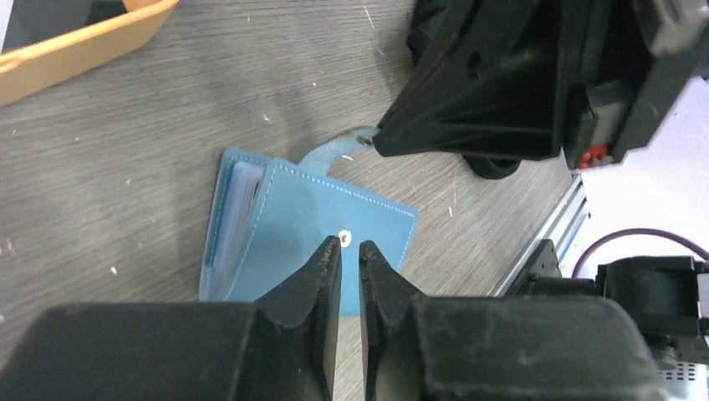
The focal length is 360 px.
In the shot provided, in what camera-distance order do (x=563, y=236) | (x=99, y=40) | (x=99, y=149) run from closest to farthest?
(x=99, y=40), (x=99, y=149), (x=563, y=236)

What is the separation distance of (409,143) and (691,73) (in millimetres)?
98

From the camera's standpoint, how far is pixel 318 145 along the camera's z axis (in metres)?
0.222

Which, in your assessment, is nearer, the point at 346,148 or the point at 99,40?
the point at 99,40

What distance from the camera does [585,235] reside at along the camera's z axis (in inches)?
23.13

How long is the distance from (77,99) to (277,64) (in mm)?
101

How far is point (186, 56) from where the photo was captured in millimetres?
172

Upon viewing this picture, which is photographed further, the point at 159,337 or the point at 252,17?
the point at 252,17

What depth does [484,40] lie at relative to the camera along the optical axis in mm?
104

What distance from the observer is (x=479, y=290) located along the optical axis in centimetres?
33.9

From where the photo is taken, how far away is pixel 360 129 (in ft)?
0.590

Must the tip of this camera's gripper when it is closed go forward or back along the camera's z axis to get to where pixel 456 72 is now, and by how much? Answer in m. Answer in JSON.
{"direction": "back", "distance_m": 0.030}

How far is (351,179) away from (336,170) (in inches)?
0.52

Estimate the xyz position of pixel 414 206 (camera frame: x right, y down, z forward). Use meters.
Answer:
(0.047, 0.003, 0.283)

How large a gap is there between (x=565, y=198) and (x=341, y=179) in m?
0.446

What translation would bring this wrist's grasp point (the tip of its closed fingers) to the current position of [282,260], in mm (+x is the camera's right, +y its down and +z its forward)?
(-29, 7, 9)

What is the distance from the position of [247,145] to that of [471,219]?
0.756 ft

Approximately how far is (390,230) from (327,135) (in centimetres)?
7.4

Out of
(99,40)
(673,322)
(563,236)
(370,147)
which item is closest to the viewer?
(99,40)

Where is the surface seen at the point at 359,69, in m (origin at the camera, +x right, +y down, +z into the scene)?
(0.004, -0.095, 0.256)

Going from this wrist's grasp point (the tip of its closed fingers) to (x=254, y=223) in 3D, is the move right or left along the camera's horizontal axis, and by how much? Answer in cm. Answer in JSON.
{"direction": "left", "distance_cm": 3.8}

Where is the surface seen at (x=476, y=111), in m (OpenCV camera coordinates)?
(0.048, -0.036, 0.143)

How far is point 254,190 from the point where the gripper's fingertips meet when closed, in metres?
0.052

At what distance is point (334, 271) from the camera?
10.8 cm

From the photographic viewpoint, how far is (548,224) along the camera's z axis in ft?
1.570

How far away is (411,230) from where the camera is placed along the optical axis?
214 millimetres

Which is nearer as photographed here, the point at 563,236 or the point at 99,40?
the point at 99,40
